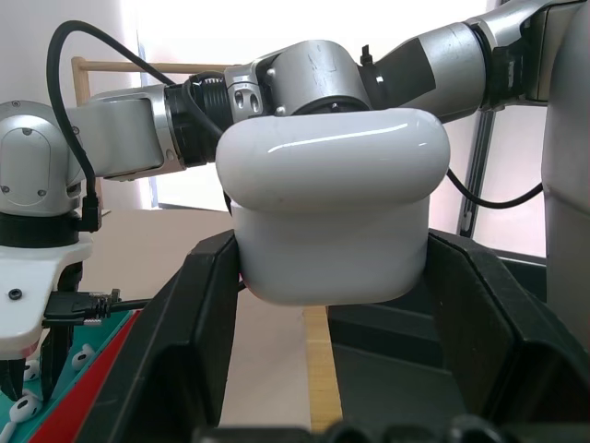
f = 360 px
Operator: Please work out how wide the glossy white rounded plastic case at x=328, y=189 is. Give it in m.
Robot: 0.048 metres.
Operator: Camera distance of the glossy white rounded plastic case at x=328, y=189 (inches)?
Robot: 3.0 inches.
